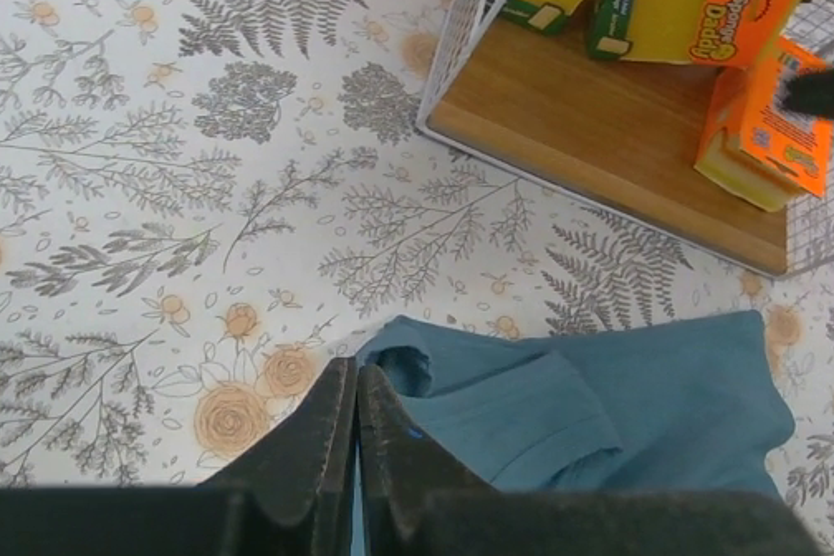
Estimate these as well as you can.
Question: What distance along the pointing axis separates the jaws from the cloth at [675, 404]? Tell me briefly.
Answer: 0.136 m forward.

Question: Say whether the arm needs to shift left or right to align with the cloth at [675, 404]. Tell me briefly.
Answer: Right.

